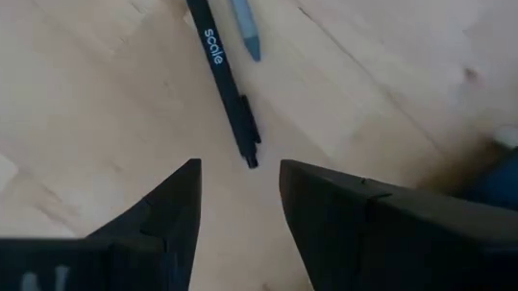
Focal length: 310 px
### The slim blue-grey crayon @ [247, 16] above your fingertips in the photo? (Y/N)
Y

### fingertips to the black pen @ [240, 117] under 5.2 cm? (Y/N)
N

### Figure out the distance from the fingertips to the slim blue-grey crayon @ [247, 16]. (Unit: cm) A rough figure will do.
9 cm

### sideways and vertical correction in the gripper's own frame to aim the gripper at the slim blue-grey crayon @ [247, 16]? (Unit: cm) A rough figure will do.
1 cm right and 5 cm up

